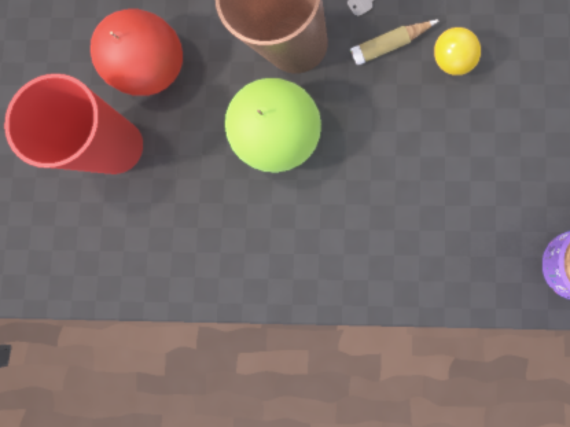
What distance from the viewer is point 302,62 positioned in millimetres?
553

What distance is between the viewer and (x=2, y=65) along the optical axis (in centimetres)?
66.3

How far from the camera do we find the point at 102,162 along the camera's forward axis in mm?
562

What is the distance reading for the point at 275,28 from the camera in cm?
59.4

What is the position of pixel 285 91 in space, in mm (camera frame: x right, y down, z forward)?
(2, -104, 516)

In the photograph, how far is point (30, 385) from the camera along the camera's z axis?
1.565 meters

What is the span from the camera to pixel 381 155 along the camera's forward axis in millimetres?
560

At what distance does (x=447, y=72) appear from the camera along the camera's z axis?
533 mm

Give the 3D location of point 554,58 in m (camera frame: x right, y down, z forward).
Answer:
(0.253, -0.147, 0.528)

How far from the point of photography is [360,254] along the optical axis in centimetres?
55.5

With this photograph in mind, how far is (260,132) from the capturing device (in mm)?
511

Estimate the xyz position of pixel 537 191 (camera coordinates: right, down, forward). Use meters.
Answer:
(0.232, -0.020, 0.520)
